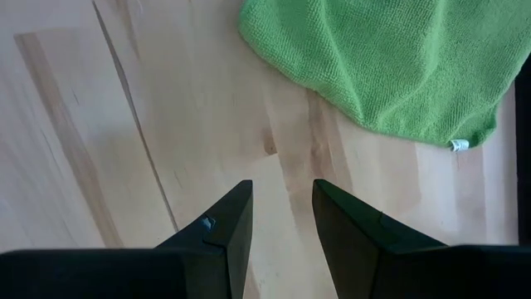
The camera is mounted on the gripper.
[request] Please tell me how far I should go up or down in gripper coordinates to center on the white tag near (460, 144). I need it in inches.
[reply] Move the gripper 1.2 in down.
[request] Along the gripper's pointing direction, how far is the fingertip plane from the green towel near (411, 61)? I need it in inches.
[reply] Still 4.8 in.
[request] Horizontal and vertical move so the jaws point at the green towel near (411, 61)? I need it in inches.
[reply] Roughly 4.1 in right and 1.8 in up.
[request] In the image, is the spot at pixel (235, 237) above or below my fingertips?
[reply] The spot at pixel (235, 237) appears below the fingertips in the image.
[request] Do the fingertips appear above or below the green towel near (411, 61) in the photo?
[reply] In the photo, the fingertips are below the green towel near (411, 61).
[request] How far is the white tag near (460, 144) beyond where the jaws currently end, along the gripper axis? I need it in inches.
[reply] The white tag near (460, 144) is 5.7 in ahead.
